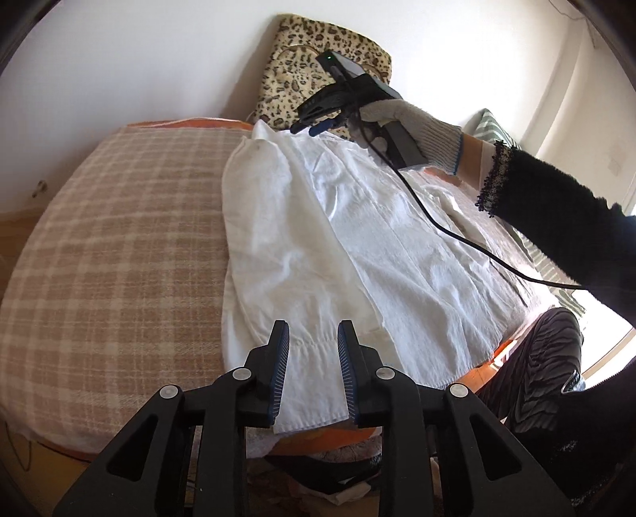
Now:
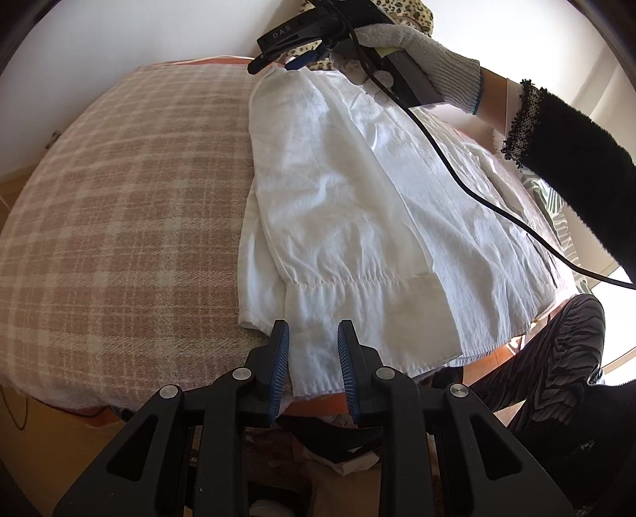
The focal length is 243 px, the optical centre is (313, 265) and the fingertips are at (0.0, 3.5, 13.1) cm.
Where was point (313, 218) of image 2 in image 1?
[279, 293]
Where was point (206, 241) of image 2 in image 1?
[196, 318]
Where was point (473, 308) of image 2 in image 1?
[429, 348]
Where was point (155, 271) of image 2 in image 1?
[157, 343]
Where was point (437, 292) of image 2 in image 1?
[388, 344]
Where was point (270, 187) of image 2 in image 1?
[243, 268]
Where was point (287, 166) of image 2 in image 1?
[255, 247]
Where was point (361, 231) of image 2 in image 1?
[319, 300]
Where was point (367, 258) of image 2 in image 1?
[325, 323]
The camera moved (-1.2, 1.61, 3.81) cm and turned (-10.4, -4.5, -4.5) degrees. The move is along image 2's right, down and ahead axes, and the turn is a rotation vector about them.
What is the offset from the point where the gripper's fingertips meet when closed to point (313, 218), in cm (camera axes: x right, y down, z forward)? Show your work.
Same point in image 1: (279, 293)
Lens distortion: small
Without the rotation = (279, 293) rotated by (10.4, 4.5, 4.5) degrees = (298, 247)
Parallax in y = 247 - 218 = 29 px
Pixels from centre = 247 - 265 = -18 px
Depth = (focal length * move down - pixels from centre * move ahead) / parallax = (243 * 1.61 - (-18) * 3.81) / 29 = (391.23 - (-68.58)) / 29 = 459.81 / 29 = 15.9 cm
Right of the camera = (x - centre x) * depth / focal length = (313 - 313) * 15.9 / 243 = 0.0 cm
Down from the camera = (y - centre y) * depth / focal length = (218 - 265) * 15.9 / 243 = -3.1 cm
Offset = (right, down, depth) - fingertips = (0.0, -3.1, 15.9) - (0.0, 3.5, 13.1) = (0.0, -6.6, 2.8) cm
Between the fingers? no
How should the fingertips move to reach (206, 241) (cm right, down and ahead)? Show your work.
Same point in image 1: (196, 318)
Lens distortion: too large to triangulate
Depth by eye: about 13.4 cm
Right of the camera: about -6.3 cm
Down from the camera: about -1.4 cm
Offset = (right, down, depth) - fingertips = (-6.3, -1.4, 13.4) - (0.0, 3.5, 13.1) = (-6.3, -4.9, 0.3) cm
Between the fingers? no
